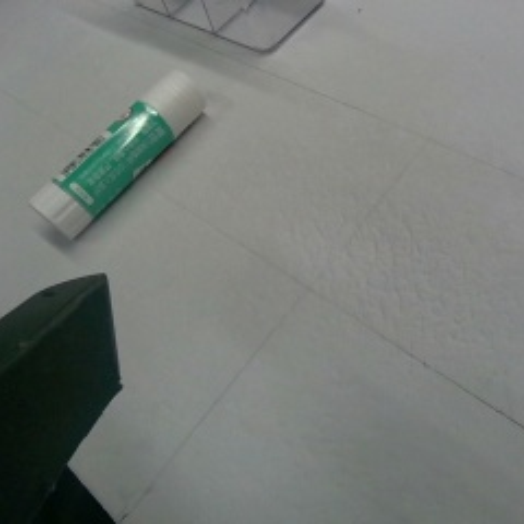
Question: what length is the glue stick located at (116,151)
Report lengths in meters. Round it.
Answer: 0.10

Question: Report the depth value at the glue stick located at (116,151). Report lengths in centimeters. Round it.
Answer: 22

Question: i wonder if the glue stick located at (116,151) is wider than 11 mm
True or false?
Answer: True.

